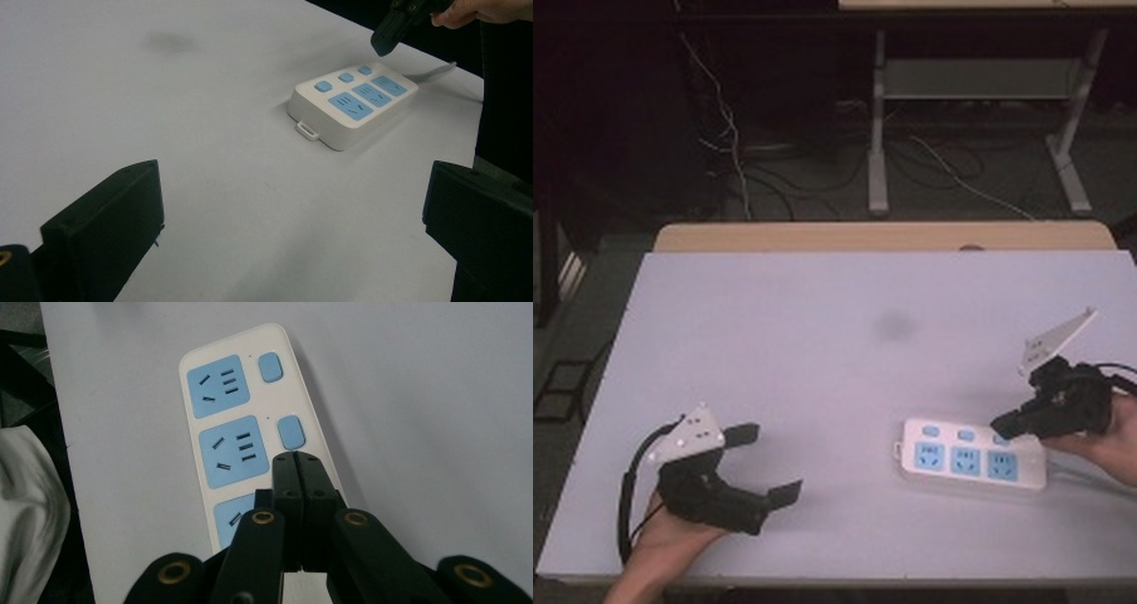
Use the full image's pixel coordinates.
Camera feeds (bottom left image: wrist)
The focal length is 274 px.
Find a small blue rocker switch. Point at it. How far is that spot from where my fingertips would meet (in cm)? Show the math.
Where the fingertips would meet: at (287, 473), depth ≈ 11.2 cm
Small blue rocker switch: at (291, 432), depth ≈ 14.1 cm
Ahead = object depth - fingertip depth = 14.1 - 11.2 = 2.9 cm
Right of the fingertips ≈ 0.4 cm
Down from the fingertips ≈ -1.9 cm
Total distance = √(ahead² + right² + down²) = √(2.9² + 0.4² + (-1.9)²) = 3.5 cm
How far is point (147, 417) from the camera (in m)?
0.198
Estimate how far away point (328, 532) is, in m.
0.075
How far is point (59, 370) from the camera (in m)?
0.229
